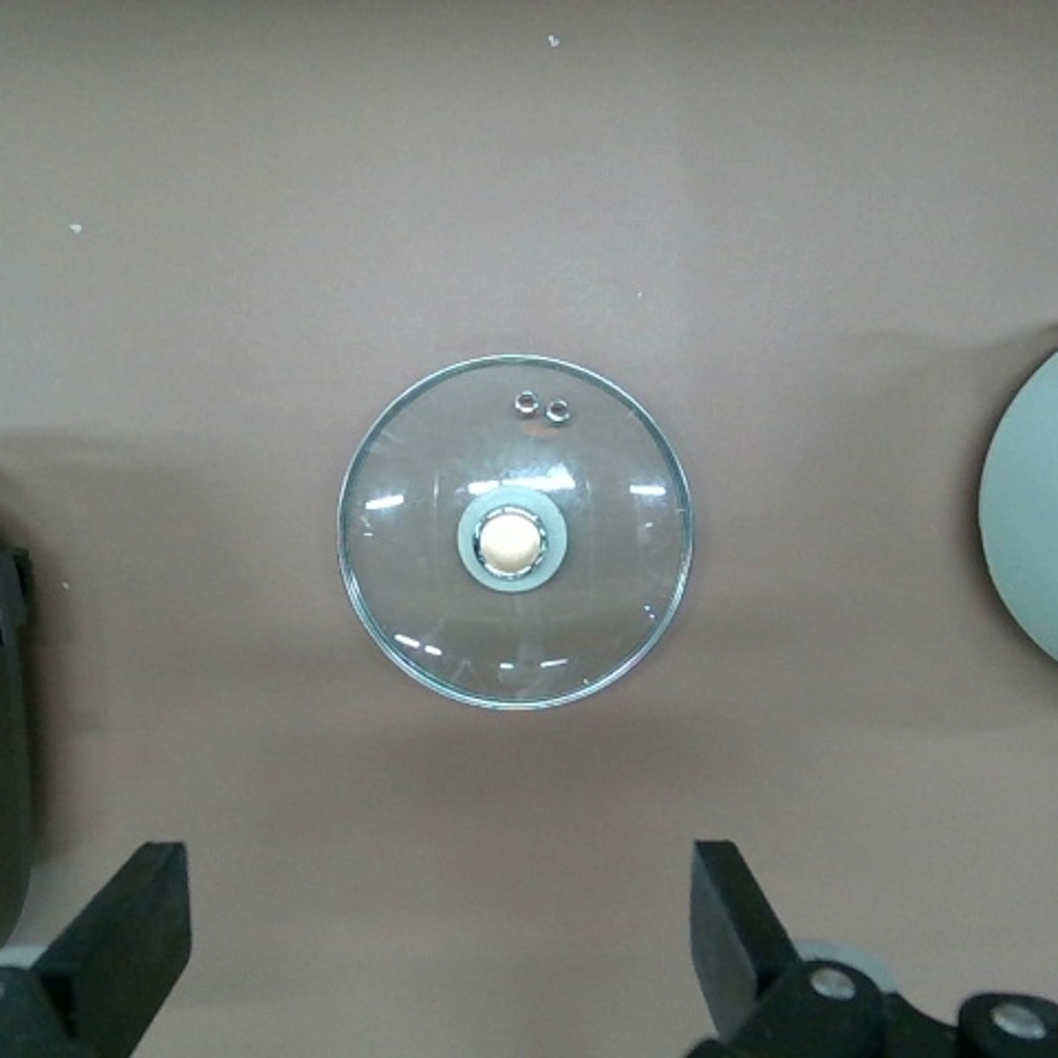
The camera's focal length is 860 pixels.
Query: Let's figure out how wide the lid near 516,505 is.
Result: Roughly 23.5 centimetres.
